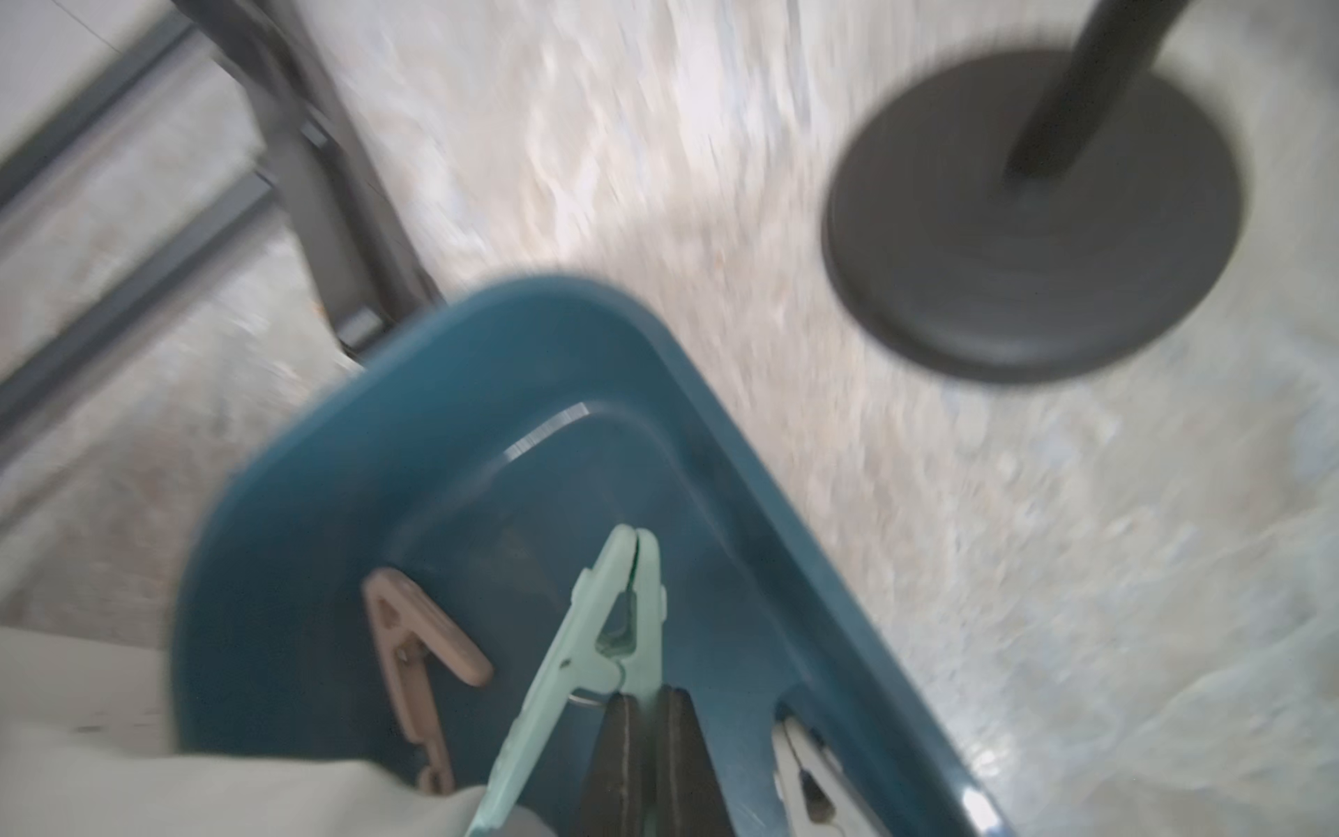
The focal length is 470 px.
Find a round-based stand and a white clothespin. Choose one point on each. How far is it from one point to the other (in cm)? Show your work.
Round-based stand: pixel (1035, 218), depth ≈ 14.4 cm
White clothespin: pixel (805, 768), depth ≈ 13.2 cm
Gap in the image plane ≈ 16.8 cm
Depth gap = 14.4 - 13.2 = 1.2 cm
Distance = sqrt(gap in the image plane^2 + depth gap^2) = sqrt(16.8^2 + 1.2^2) = 16.8 cm
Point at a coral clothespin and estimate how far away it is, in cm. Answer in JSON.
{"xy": [413, 637], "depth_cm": 17.1}
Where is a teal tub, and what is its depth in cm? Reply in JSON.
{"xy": [506, 311], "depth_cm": 13.2}
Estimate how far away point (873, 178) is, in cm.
16.2
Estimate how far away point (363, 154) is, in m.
0.240
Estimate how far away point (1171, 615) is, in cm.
13.0
